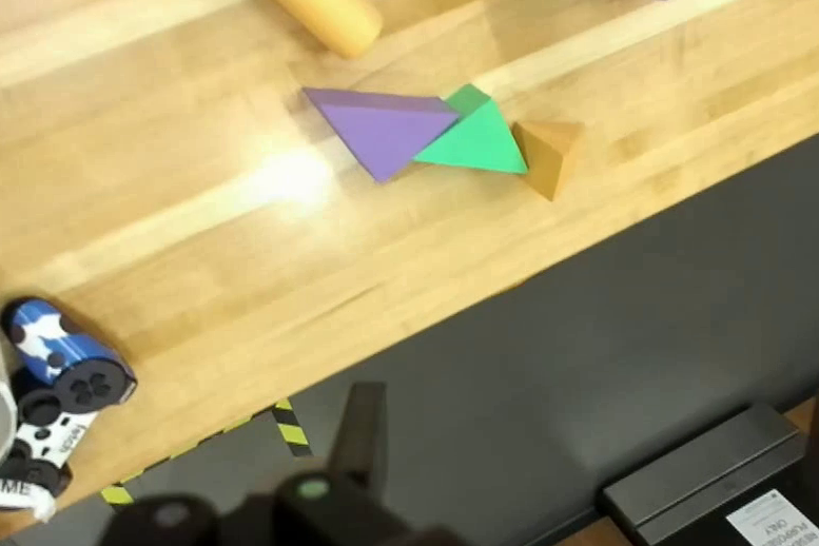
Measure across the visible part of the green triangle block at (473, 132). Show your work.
True size ≈ 5.5 cm
Endpoints: (470, 168), (479, 89)
Apparent size = √((479 − 470)² + (168 − 89)²) = 80 px
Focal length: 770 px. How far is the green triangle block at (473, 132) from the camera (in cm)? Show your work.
Depth = focal length × true size / apparent size = 770 × 5.5 / 80 = 52.9 cm
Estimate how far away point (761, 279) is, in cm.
238.6
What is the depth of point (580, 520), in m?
2.653
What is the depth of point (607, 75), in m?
0.619
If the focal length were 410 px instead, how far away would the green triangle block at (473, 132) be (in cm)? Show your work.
Depth = focal length × true size / apparent size = 410 × 5.5 / 80 = 28.2 cm
